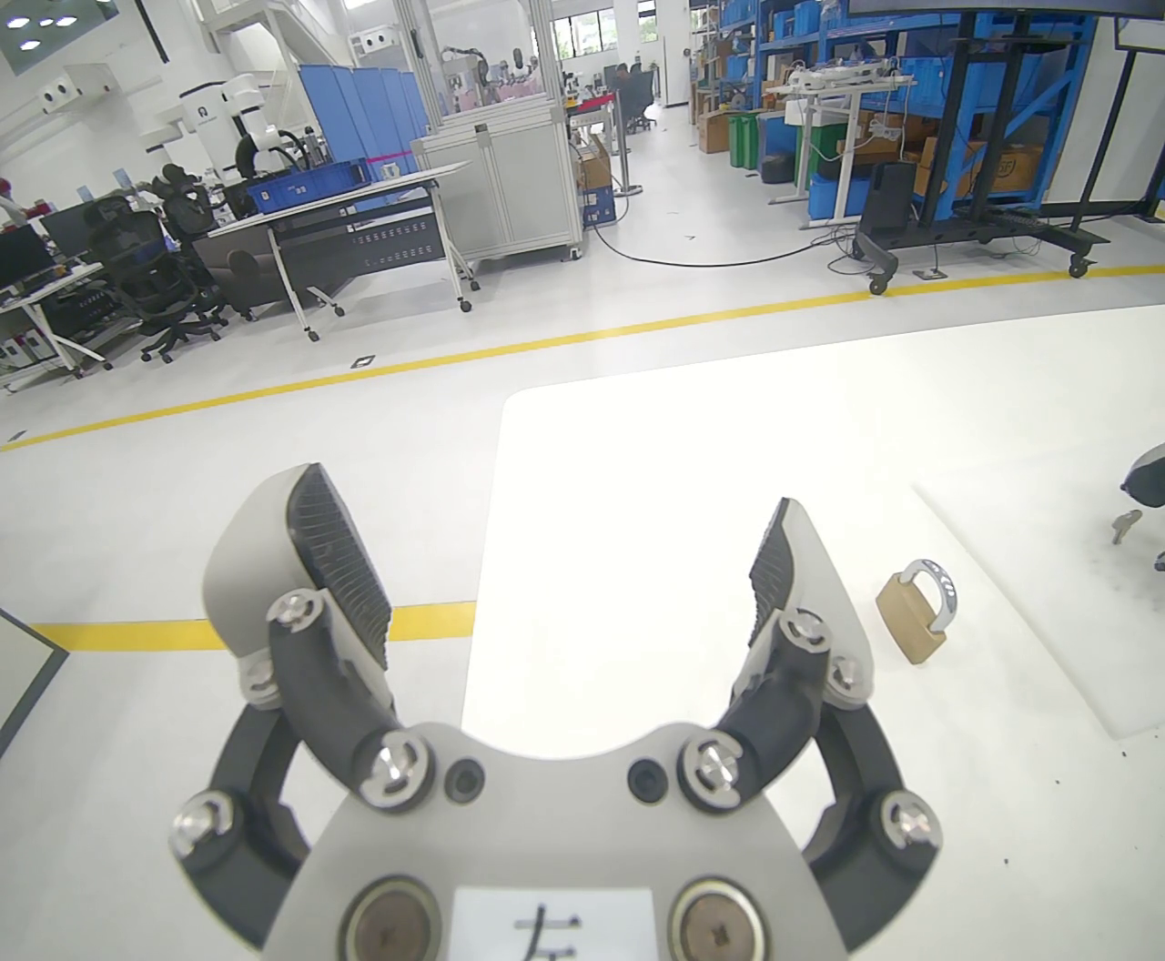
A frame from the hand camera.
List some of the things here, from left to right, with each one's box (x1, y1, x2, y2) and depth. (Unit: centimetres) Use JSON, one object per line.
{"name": "black office chair", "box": [85, 197, 226, 364], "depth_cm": 332.3}
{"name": "blue plastic bin", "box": [248, 158, 376, 213], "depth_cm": 239.7}
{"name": "white folding table", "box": [463, 307, 1165, 961], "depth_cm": 36.6}
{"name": "cardboard box", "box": [576, 141, 613, 190], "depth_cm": 358.4}
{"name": "black office chair", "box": [620, 69, 656, 134], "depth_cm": 572.9}
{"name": "cardboard box", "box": [698, 112, 729, 154], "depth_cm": 558.1}
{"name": "blue plastic bin", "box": [724, 56, 749, 80], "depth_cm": 538.9}
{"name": "blue plastic bin", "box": [808, 174, 870, 220], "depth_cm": 298.2}
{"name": "black rolling TV stand", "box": [853, 13, 1108, 295], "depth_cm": 213.4}
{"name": "brass padlock", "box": [876, 559, 957, 664], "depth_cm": 24.3}

